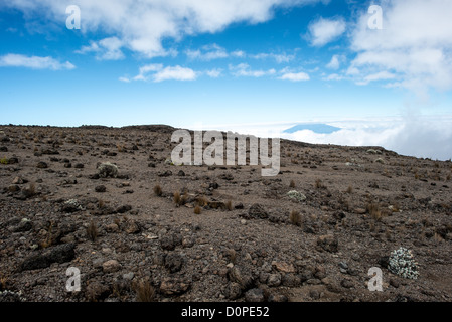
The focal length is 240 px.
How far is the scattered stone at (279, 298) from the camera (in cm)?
406.6
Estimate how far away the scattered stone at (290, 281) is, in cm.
455.9
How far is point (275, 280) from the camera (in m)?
4.51
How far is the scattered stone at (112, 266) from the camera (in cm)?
451.2
